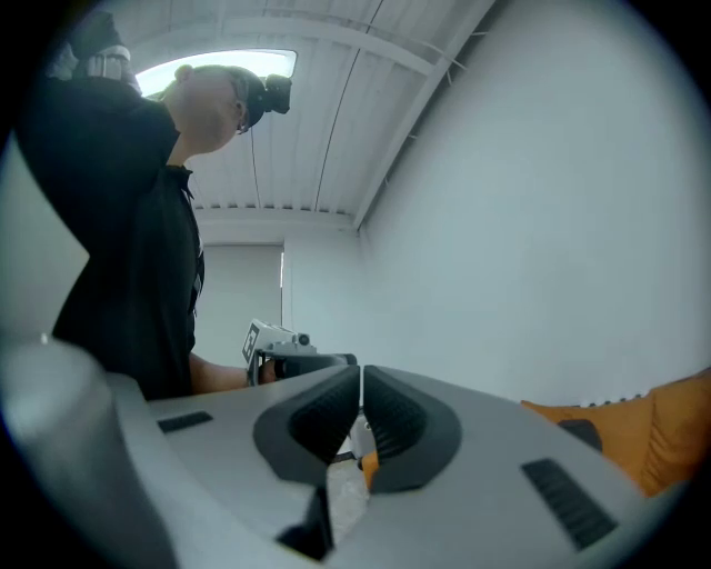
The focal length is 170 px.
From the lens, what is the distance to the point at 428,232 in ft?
3.56

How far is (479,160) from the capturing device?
0.68m

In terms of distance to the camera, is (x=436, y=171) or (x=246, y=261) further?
(x=246, y=261)

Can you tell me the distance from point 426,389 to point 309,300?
1601mm

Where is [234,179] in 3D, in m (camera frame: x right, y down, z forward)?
(-1.209, -1.012, 1.259)

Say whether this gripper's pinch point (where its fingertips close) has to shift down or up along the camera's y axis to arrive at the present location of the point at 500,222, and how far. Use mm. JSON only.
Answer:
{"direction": "up", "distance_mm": 339}

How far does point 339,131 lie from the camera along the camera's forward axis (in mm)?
1084

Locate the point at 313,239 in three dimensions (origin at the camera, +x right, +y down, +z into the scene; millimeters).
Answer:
(-512, -497, 1846)

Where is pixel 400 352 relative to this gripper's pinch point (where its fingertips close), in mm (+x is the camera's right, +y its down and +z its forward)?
(354, 528, 1196)

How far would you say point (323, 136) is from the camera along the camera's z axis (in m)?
1.10

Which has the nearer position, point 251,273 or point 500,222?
point 500,222

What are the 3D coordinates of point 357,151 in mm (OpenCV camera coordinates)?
(-13, -1179, 1276)

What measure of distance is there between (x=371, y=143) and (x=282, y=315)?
5.694 feet

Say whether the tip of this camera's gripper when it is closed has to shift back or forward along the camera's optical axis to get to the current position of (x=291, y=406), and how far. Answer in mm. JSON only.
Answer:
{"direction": "back", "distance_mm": 48}

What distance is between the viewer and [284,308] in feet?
4.83

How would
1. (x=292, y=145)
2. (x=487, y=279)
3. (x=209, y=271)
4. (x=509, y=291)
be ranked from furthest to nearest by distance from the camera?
1. (x=209, y=271)
2. (x=292, y=145)
3. (x=487, y=279)
4. (x=509, y=291)

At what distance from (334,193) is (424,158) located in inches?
39.77

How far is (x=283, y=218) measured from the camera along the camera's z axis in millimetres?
1719

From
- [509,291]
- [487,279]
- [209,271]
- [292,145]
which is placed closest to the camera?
[509,291]

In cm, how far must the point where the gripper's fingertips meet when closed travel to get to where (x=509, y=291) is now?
85.0

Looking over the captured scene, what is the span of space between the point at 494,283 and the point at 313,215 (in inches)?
73.60

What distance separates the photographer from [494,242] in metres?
0.67

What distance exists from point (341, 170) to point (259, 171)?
31.17 inches

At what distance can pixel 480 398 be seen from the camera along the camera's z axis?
56mm

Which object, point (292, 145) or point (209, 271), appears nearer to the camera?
point (292, 145)

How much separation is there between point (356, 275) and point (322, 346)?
0.83 m

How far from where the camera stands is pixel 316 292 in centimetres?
163.3
